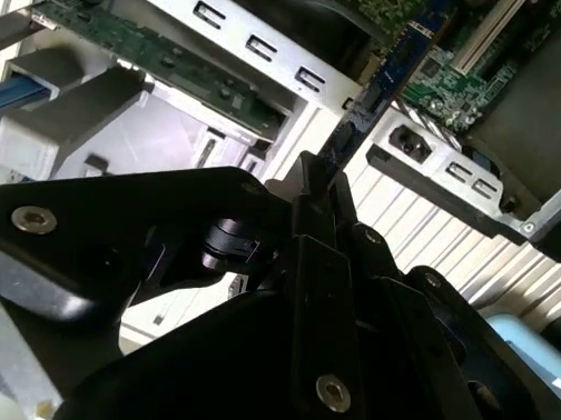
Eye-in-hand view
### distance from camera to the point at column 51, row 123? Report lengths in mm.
approximately 235 mm

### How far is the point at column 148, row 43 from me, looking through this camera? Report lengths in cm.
approximately 28.8 cm

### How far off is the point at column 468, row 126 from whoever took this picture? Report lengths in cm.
approximately 33.5 cm

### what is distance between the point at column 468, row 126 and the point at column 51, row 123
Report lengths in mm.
approximately 286 mm

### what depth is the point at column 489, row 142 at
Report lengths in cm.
approximately 31.0 cm

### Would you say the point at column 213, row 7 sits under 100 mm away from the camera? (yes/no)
no

